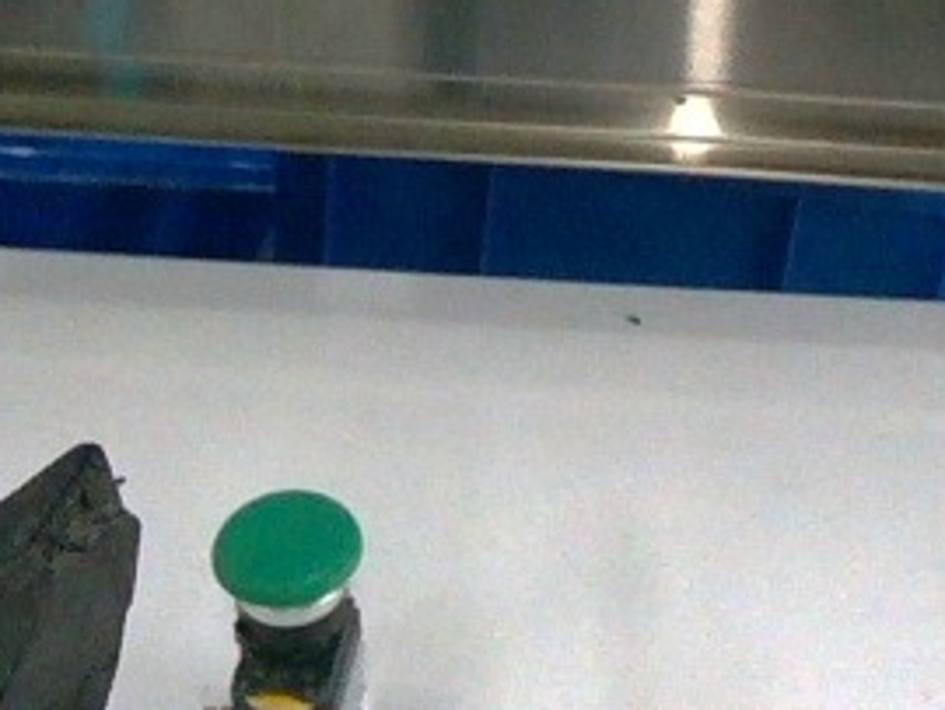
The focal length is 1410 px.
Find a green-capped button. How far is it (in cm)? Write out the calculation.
Position in the image: (288, 550)
Opposite edges: (215, 549), (362, 549)
Size in pixels = 362 - 215 = 147 px
True size ~ 3.7 cm
Distance = focal length * true size / size in pixels = 1410 * 3.7 / 147 = 35.5 cm
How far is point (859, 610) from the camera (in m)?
0.45
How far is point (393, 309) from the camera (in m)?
0.57
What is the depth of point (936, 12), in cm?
49.1
